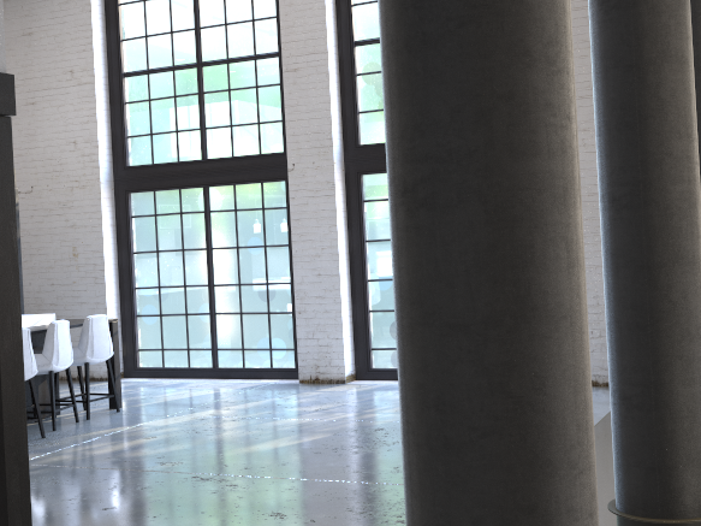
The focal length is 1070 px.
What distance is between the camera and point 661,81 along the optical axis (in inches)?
217

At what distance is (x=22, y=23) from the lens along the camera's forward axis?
12807 millimetres

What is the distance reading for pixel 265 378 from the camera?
12.0 m

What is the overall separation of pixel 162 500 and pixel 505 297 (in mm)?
4358

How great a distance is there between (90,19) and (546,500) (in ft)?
35.6

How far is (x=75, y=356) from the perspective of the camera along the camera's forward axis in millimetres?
9759

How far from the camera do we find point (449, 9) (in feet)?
8.91

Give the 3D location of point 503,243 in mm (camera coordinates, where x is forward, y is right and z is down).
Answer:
(2714, 387, -49)

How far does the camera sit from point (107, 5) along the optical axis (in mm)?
12598

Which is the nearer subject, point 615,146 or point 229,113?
point 615,146

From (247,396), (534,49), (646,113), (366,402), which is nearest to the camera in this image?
(534,49)

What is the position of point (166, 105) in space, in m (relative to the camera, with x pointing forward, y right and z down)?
(12.40, -2.16, -1.85)

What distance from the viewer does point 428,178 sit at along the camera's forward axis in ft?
9.08

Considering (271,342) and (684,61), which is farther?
(271,342)

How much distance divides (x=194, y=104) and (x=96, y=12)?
1.65 m

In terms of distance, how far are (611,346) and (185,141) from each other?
298 inches

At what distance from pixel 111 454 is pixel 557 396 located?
592 centimetres

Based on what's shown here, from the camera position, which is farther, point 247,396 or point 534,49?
point 247,396

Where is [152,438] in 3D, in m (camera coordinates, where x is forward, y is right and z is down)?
(8.64, -1.61, 1.42)

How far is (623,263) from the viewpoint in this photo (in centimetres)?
563

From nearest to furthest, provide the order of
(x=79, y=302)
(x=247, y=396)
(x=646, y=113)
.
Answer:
(x=646, y=113) → (x=247, y=396) → (x=79, y=302)

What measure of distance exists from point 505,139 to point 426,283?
0.43 meters

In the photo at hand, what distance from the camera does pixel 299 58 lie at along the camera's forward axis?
446 inches
